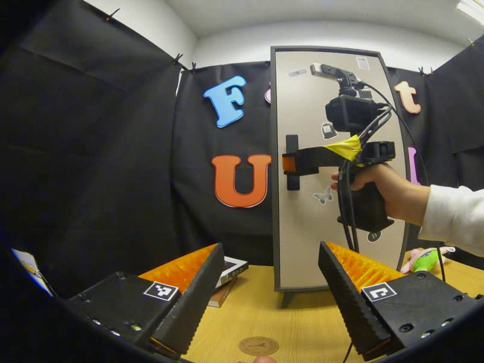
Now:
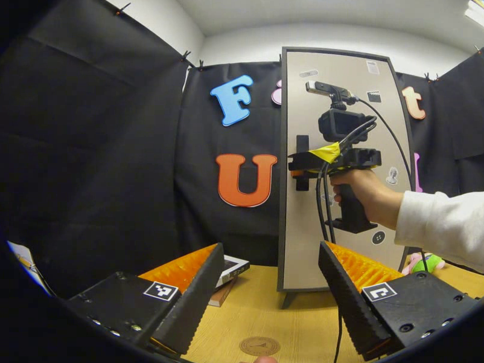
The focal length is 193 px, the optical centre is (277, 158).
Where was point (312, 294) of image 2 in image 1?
[310, 293]
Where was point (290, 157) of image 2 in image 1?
[283, 156]
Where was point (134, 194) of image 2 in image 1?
[132, 198]
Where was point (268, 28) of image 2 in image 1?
[260, 28]
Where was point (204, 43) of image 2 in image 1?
[197, 45]
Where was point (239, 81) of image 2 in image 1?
[232, 82]
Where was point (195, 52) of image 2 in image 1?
[187, 55]
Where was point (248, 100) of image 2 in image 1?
[241, 101]
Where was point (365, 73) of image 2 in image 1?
[355, 69]
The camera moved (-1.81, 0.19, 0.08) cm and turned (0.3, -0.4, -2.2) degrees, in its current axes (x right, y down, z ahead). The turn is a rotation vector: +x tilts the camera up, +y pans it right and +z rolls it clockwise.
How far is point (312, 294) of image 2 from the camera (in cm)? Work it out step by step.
In image 1: (310, 293)
Lens distortion: too large to triangulate
Estimated depth ≈ 52.1 cm
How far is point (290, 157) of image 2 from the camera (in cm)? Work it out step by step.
In image 1: (283, 156)
Lens distortion: small
Without the rotation = (283, 156) rotated by (-0.3, 0.4, 2.2) degrees = (284, 157)
Shift in x = 284 − 290 = -6 px, too small to triangulate
Estimated depth ≈ 44.3 cm
